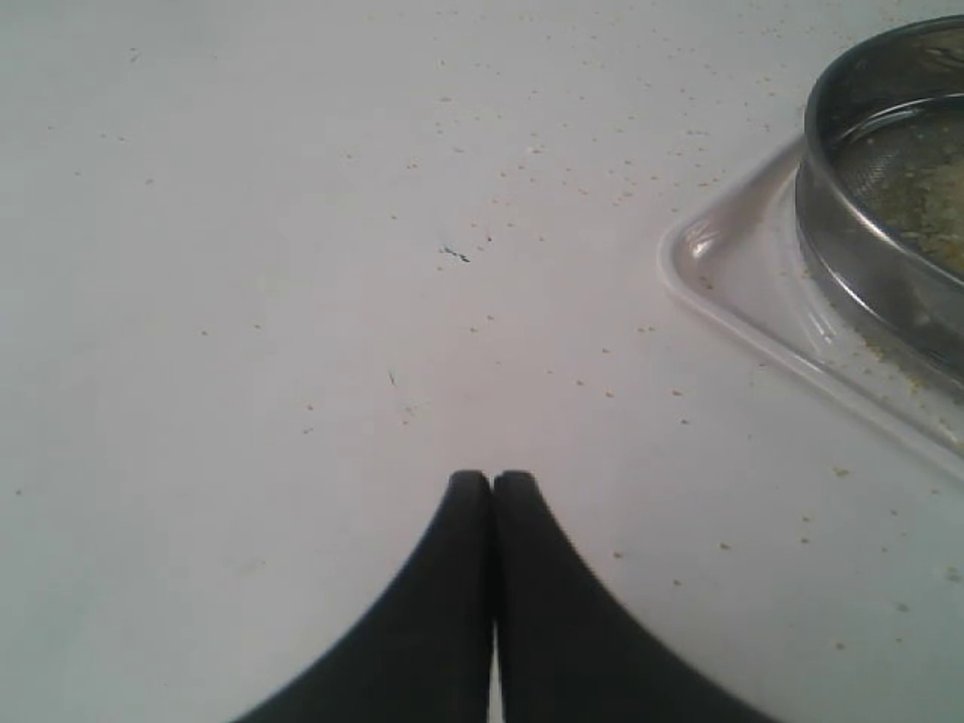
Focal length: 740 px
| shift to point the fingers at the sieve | 18 centimeters right, then 2 centimeters up |
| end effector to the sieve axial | 23 centimeters |
